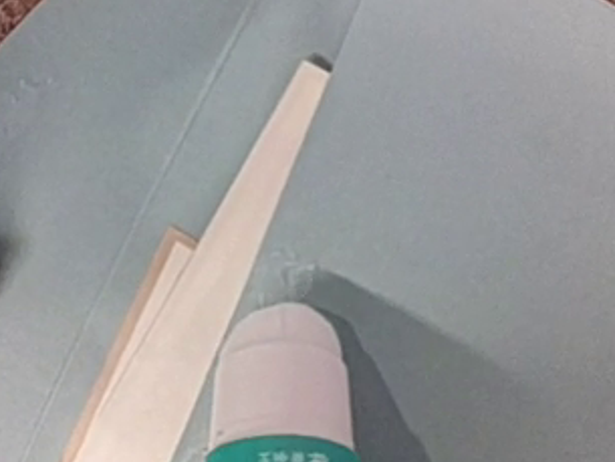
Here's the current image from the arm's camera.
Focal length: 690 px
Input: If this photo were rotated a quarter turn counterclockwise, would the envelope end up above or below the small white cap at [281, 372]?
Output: above
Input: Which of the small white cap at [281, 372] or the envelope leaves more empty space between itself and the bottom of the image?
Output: the envelope
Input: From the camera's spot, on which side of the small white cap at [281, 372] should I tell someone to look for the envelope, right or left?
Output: right
